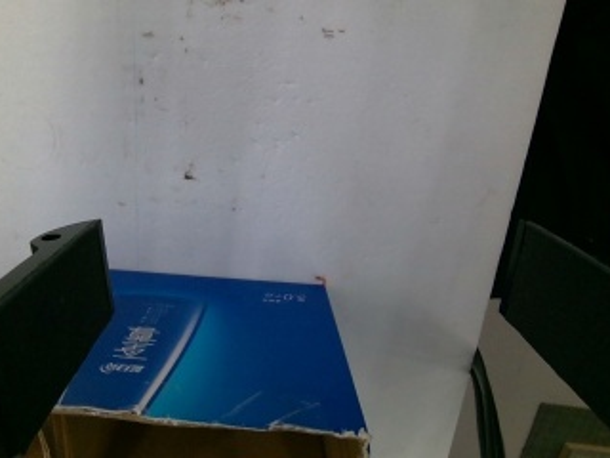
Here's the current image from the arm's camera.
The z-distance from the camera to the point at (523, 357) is 1.155 metres.
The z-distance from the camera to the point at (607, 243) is 0.426 metres.
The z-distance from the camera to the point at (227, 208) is 0.322 metres.
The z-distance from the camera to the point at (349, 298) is 0.353 metres.
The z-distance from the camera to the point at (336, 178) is 0.323 metres.
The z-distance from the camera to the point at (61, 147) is 0.296 metres.
